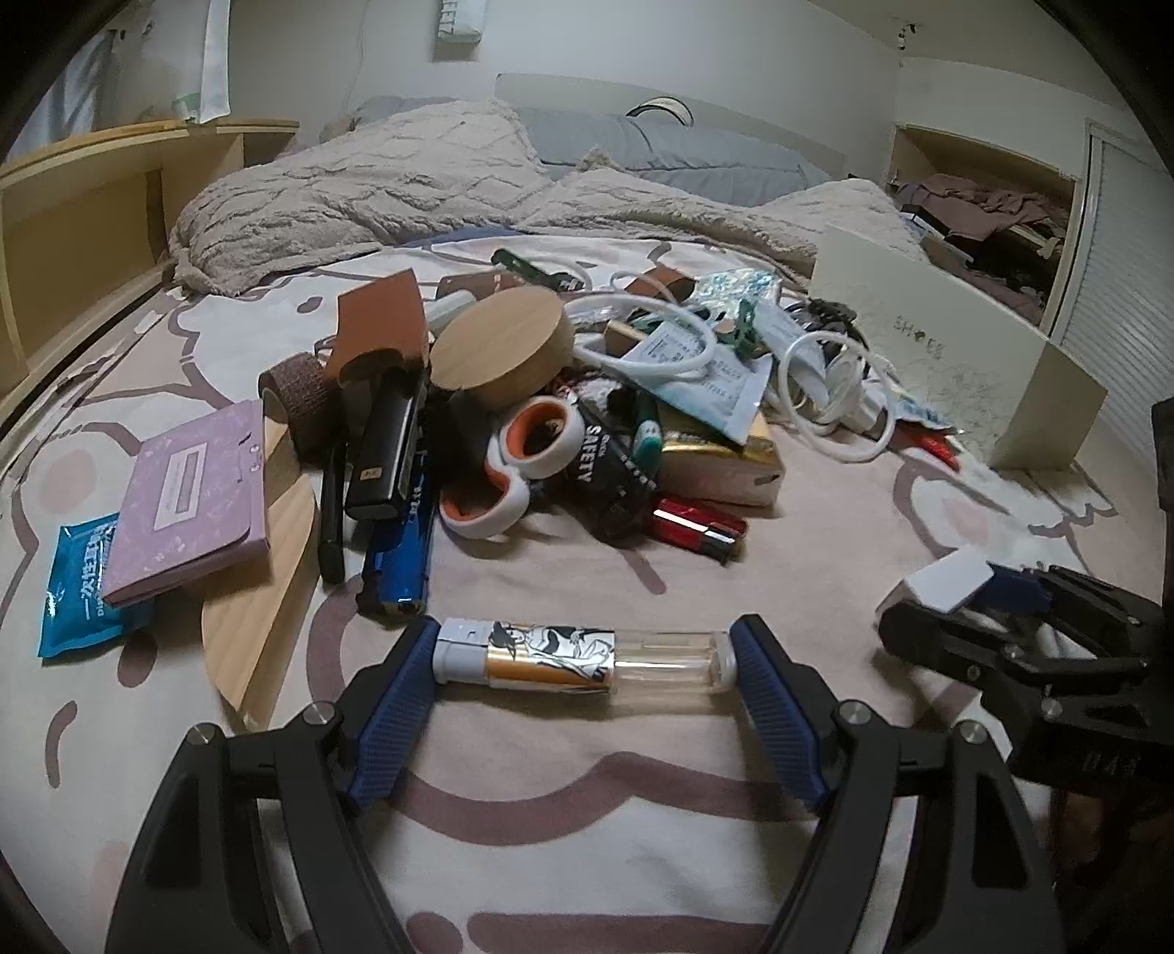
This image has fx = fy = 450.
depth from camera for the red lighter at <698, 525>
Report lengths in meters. 0.152 meters
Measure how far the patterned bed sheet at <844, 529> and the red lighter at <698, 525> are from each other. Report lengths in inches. 2.8 inches
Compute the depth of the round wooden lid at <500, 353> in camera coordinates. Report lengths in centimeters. 17.0 centimeters
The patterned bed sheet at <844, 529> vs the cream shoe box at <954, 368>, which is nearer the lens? the patterned bed sheet
